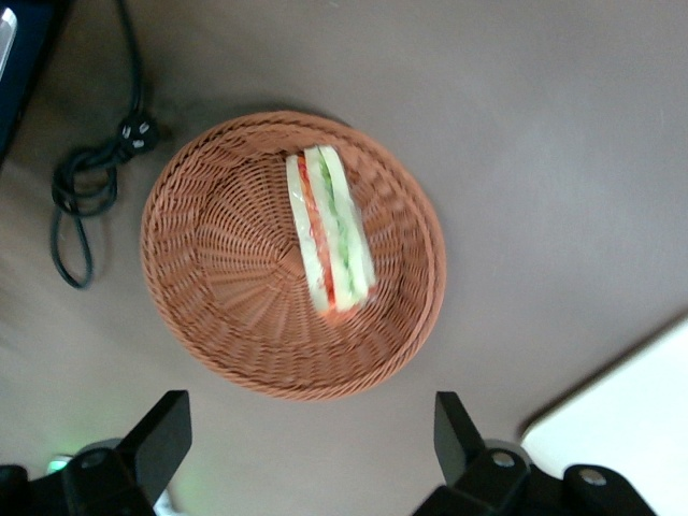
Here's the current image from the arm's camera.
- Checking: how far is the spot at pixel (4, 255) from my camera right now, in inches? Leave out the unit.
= 19.0
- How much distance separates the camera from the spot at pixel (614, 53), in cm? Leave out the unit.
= 34.7
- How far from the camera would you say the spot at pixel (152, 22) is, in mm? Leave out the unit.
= 373
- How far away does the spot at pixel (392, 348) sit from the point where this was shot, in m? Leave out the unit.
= 0.421
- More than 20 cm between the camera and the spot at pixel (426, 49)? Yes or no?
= yes
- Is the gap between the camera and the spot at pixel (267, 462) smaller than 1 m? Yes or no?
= yes
